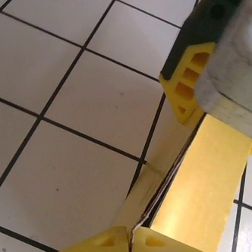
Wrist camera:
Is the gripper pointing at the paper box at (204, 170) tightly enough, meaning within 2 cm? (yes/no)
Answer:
no
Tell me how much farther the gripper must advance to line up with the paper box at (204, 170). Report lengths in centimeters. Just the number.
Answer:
3.6
